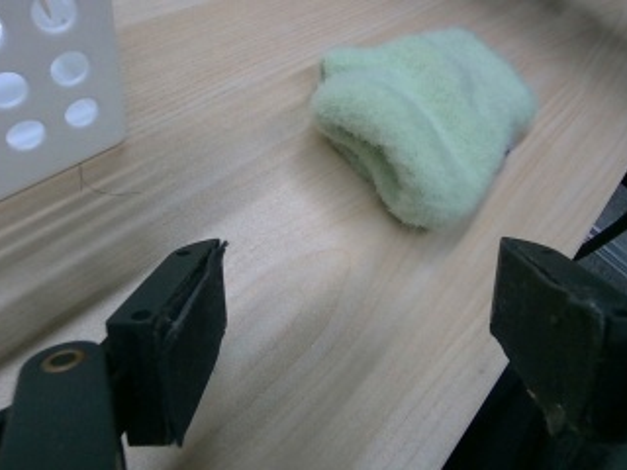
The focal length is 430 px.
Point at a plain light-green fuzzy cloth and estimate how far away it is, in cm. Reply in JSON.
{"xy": [455, 106], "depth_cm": 16.6}
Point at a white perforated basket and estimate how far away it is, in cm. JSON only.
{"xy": [16, 81], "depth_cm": 9.5}
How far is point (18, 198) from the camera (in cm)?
12.1
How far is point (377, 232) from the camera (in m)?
0.15
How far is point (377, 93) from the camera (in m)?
0.14
